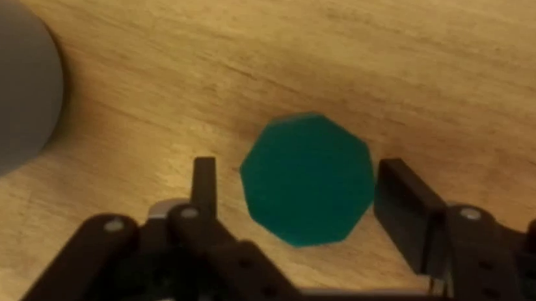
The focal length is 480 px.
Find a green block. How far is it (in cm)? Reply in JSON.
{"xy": [307, 165], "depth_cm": 13.6}
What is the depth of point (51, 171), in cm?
19.5
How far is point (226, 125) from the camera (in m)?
0.180
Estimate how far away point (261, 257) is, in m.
0.097
